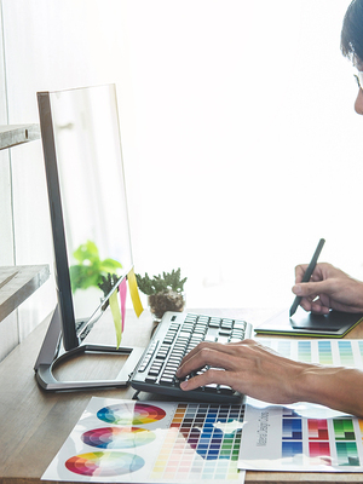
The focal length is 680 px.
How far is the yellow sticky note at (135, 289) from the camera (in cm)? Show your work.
Opposite edges: (129, 271), (140, 316)
True span ≈ 10.2 cm
Span in pixels = √((140 − 129)² + (316 − 271)²) = 46 px
Distance from the camera = focal length × true span / span in pixels = 680 × 10.2 / 46 = 150.8 cm
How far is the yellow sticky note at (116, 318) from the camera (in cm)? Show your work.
Opposite edges: (113, 291), (119, 346)
True span ≈ 10.6 cm
Span in pixels = √((119 − 113)² + (346 − 291)²) = 55 px
Distance from the camera = focal length × true span / span in pixels = 680 × 10.6 / 55 = 131.1 cm
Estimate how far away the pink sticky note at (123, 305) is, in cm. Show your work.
Opposite edges: (122, 280), (122, 333)
True span ≈ 11.5 cm
Span in pixels = 333 − 280 = 53 px
Distance from the camera = focal length × true span / span in pixels = 680 × 11.5 / 53 = 147.5 cm
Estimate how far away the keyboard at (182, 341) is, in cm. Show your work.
Opposite edges: (133, 397), (243, 397)
True span ≈ 21.0 cm
Span in pixels = 243 − 133 = 110 px
Distance from the camera = focal length × true span / span in pixels = 680 × 21.0 / 110 = 129.8 cm
